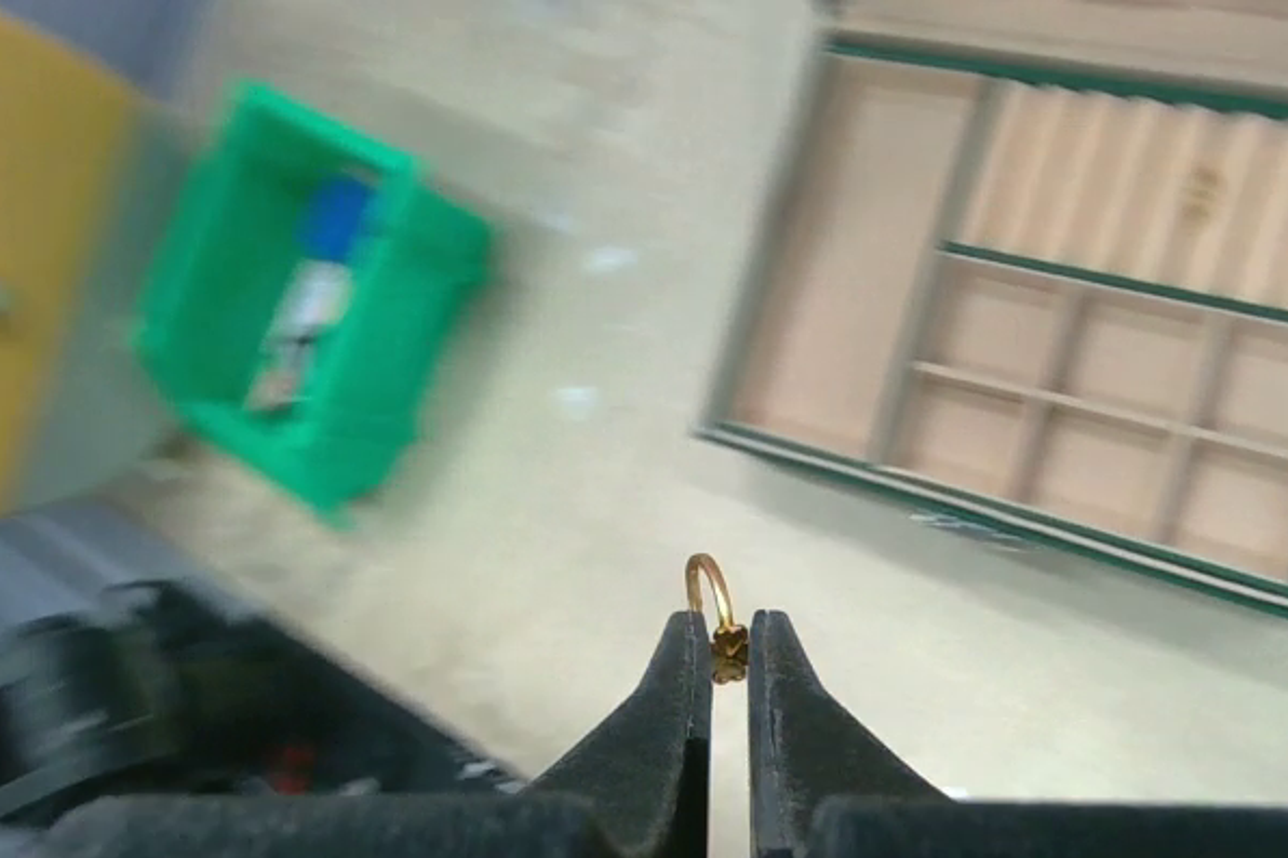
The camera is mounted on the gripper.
Query: From where this photo was taken, how far away is the box @ <1122, 210>? Use inches.
Result: 12.8 inches
Query: Determine the physical width of the small green plastic bin. Use inches.
Result: 5.3 inches
Query: Please give distance of the small green plastic bin @ <325, 448> from the box @ <1122, 210>. Use inches.
Result: 13.8 inches
